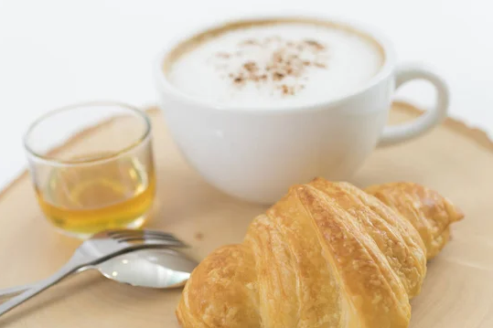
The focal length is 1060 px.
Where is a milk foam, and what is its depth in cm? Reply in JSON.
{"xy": [276, 65], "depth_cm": 49.6}
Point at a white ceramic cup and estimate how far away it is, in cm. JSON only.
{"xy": [293, 130], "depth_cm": 47.0}
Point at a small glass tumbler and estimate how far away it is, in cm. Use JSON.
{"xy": [92, 166], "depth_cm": 48.6}
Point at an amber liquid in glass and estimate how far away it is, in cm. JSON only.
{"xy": [98, 195], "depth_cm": 50.2}
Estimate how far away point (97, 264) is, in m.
0.468
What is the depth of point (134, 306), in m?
0.455
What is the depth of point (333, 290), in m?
0.416
